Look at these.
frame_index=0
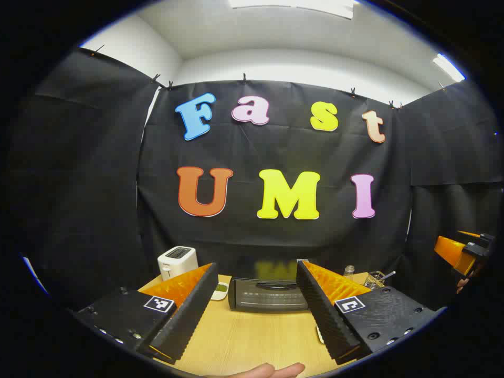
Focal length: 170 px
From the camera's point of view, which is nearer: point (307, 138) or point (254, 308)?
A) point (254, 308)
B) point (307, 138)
A
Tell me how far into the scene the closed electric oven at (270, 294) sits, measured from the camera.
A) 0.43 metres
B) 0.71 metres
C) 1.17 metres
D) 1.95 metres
A
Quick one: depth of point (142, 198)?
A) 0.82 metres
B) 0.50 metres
A
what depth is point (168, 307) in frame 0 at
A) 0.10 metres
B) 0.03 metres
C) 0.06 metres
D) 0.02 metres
C
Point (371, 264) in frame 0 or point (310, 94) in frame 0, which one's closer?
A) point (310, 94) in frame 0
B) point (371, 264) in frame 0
B
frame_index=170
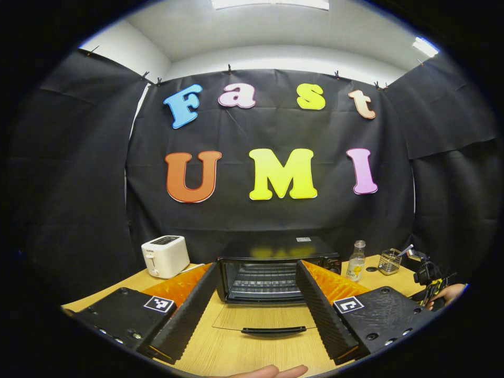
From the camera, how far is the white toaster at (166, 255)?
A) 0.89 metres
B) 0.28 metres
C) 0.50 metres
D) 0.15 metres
C
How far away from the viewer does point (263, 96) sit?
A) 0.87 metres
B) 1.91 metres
A
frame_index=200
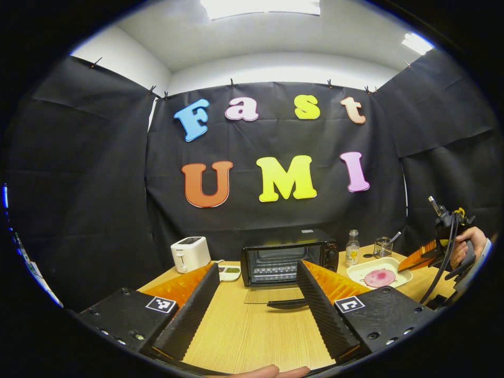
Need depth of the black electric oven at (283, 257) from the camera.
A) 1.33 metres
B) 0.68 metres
B
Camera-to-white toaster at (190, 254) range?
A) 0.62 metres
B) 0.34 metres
A
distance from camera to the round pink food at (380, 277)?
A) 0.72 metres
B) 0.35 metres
B
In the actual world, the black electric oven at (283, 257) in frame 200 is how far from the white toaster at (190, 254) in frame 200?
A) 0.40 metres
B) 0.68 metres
A
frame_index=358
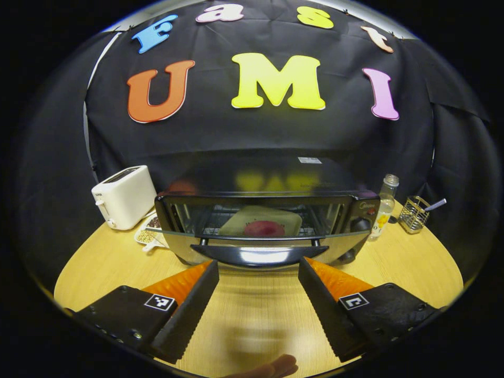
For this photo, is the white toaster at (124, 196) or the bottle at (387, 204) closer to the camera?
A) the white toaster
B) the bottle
B
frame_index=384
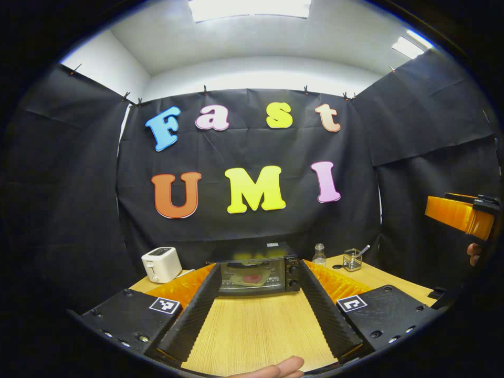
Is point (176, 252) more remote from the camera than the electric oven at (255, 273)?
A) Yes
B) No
A
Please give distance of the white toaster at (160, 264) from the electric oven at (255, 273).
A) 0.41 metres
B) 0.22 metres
A
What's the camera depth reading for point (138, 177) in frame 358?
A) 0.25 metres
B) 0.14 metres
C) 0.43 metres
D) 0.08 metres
C
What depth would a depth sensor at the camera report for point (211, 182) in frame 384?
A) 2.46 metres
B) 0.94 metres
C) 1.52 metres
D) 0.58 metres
B
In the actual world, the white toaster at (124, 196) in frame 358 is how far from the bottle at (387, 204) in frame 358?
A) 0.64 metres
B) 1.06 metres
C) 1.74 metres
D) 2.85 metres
A
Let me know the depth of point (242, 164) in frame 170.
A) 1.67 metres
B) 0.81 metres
B
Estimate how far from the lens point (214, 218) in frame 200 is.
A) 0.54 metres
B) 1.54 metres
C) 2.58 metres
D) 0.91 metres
D
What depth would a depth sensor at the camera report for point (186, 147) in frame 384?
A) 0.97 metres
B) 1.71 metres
A
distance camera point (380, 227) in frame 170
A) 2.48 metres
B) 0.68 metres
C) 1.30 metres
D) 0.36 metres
B
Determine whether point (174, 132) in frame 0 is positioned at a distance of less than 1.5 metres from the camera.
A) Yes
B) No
A
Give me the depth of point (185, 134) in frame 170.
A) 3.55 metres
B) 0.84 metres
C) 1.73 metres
B
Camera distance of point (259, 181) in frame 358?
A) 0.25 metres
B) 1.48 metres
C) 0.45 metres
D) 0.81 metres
A
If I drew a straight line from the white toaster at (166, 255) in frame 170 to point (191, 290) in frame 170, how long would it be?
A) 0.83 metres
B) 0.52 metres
B
